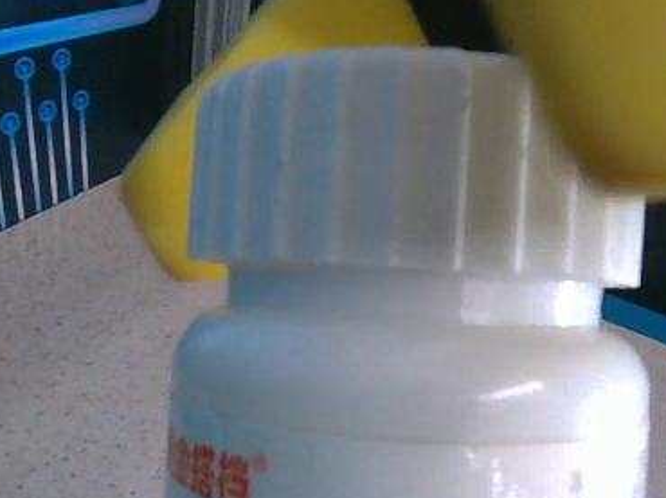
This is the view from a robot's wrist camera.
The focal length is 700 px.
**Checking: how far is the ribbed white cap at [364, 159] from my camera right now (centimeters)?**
5

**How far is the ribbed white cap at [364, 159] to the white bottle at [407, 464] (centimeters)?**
2

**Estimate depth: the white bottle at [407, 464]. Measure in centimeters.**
4

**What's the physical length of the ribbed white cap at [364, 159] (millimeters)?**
30

